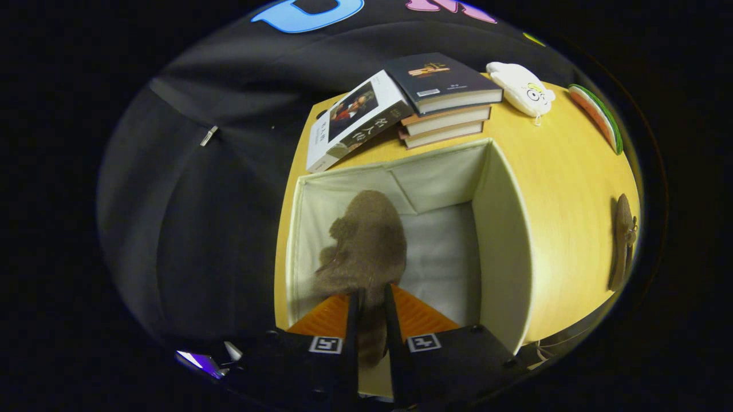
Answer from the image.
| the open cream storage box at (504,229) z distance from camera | 140 millimetres. |
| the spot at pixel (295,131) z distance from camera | 720 millimetres. |
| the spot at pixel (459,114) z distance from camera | 255 millimetres. |
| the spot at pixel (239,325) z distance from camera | 489 millimetres. |
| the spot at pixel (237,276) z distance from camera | 601 millimetres. |
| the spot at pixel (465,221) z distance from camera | 265 millimetres. |
